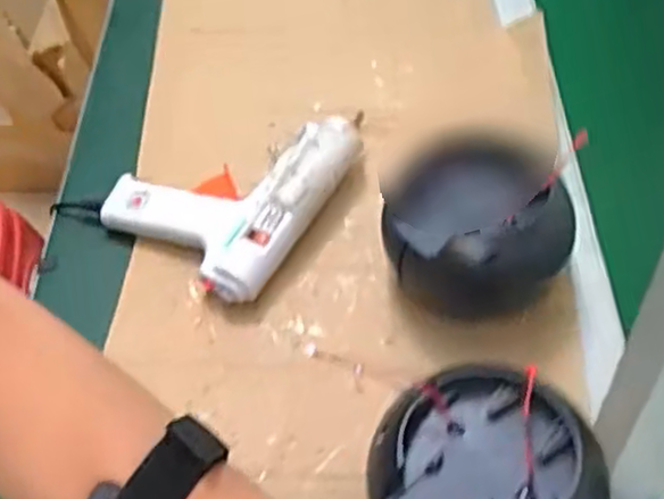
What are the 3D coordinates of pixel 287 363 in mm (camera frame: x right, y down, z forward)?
(-32, 81, 588)

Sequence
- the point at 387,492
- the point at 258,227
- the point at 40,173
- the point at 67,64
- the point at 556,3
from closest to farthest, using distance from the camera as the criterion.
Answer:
1. the point at 387,492
2. the point at 258,227
3. the point at 67,64
4. the point at 40,173
5. the point at 556,3

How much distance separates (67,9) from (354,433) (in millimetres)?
1012

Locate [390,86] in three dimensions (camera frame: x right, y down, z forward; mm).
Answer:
(54, -150, 760)

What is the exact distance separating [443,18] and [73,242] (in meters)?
0.391

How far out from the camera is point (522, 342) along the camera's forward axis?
0.558 metres

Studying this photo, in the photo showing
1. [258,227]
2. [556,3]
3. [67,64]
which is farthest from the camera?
[556,3]

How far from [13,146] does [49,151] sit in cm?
7.2

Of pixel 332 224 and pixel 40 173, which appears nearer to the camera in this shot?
pixel 332 224

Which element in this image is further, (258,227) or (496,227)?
(258,227)

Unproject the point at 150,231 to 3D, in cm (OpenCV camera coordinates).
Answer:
(-14.3, -1.4, 64.7)

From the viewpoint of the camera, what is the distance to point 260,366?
58.5cm

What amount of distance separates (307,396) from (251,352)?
53 millimetres

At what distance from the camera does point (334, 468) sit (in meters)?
0.532

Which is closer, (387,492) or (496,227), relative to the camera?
(387,492)

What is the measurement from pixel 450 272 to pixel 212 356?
7.12 inches

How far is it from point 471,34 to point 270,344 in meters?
0.351

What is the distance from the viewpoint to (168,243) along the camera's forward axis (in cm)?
64.2

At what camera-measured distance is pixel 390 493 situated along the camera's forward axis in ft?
1.483

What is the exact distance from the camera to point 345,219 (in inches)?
26.30

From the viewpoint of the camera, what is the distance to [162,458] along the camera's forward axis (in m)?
0.301

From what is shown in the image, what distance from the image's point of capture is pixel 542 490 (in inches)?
17.48

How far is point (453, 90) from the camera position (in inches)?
29.65
